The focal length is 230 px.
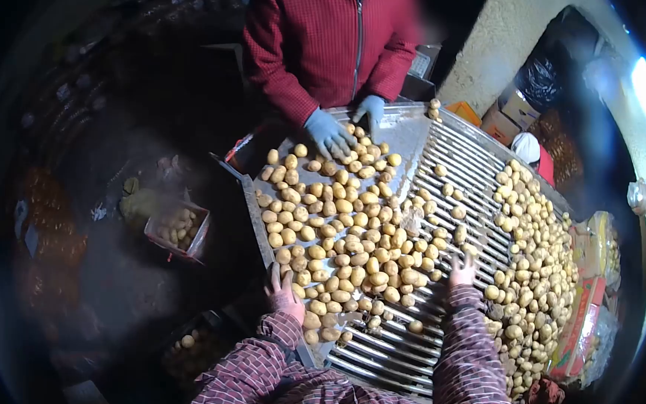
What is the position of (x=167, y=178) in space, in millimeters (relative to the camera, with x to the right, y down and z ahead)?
(-1070, -159, 1309)

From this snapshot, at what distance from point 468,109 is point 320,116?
41.97 inches

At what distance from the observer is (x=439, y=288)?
0.578 metres

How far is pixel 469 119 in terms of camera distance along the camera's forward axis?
1.117 meters

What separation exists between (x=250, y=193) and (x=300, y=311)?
341mm

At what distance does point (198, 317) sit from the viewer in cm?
58.2

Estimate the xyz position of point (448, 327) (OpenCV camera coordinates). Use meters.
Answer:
(0.279, 0.278, 0.398)

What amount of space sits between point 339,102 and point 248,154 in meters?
0.405

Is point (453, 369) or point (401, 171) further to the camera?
point (401, 171)

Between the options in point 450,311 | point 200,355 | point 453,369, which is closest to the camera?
point 453,369

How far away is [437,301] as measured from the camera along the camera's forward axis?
570 mm

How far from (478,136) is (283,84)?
77.2cm

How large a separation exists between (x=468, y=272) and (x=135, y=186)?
1884 millimetres

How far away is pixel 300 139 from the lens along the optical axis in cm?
71.8

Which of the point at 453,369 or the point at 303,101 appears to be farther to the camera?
the point at 303,101

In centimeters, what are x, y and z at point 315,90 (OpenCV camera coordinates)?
(-2.3, -34.7, 66.0)

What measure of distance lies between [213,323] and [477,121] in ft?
5.348

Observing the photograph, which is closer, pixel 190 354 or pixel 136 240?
pixel 190 354

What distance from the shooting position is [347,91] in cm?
67.6

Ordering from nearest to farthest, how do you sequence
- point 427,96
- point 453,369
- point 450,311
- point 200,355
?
point 453,369 < point 450,311 < point 200,355 < point 427,96

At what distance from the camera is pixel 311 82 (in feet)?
2.051

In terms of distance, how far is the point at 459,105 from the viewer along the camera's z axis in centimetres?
115.5

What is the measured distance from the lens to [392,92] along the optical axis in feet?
2.122
